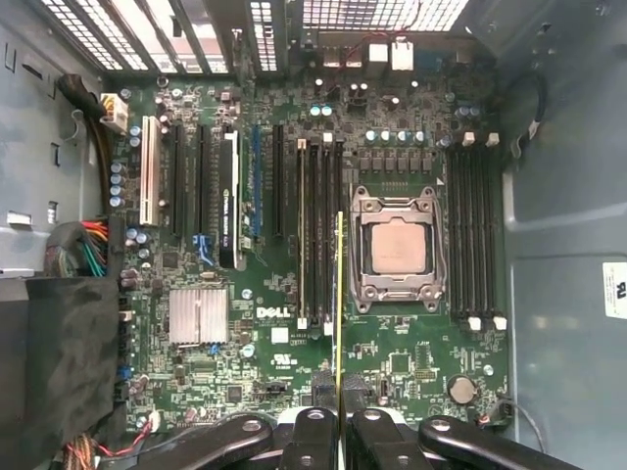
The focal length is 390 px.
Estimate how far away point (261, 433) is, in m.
0.10
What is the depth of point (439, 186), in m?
0.32
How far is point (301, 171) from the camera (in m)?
0.31
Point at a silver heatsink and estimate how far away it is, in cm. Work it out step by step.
Position in the image: (199, 310)
Opposite edges: (169, 316), (227, 316)
Size in the image = 227 - 169 = 58 px
Physical size ≈ 4.4 cm
Depth = focal length × physical size / size in the image = 390 × 4.4 / 58 = 29.6 cm
